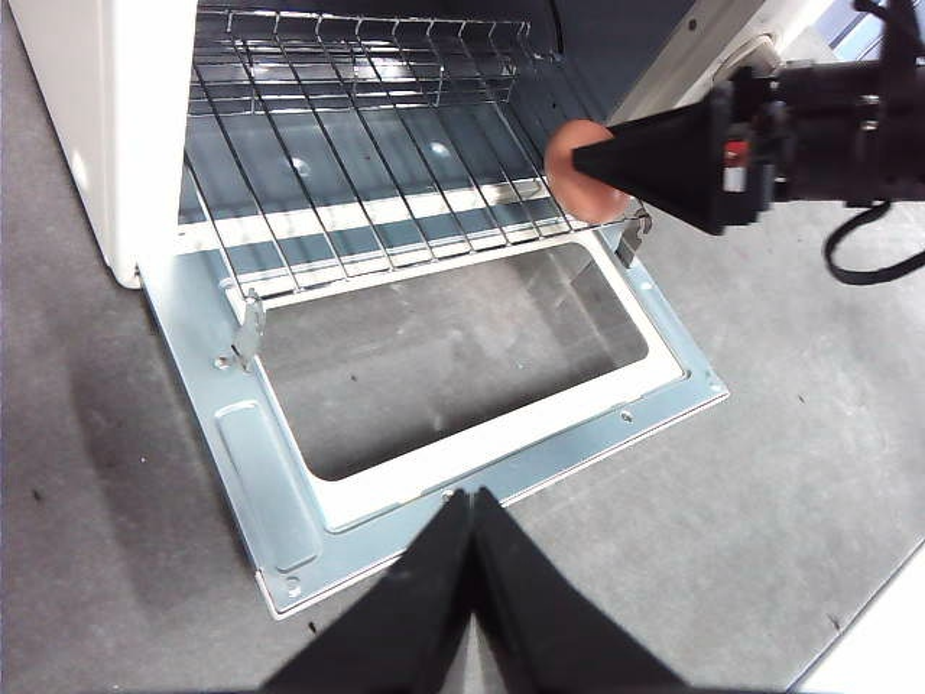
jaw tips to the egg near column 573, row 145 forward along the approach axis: 10.2 in
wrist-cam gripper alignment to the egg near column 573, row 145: 2.0 in right and 2.0 in up
